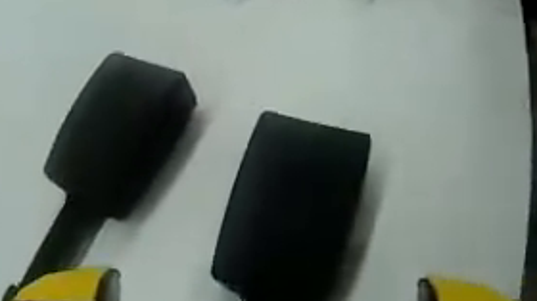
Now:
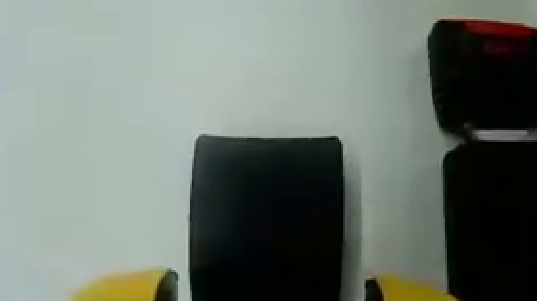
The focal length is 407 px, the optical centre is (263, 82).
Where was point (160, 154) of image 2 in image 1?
hidden
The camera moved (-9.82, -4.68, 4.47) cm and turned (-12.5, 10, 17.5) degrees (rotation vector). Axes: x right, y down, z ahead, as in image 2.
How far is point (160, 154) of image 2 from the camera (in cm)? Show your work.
Same point in image 1: hidden, so can't triangulate
Depth by eye ≈ 16.2 cm
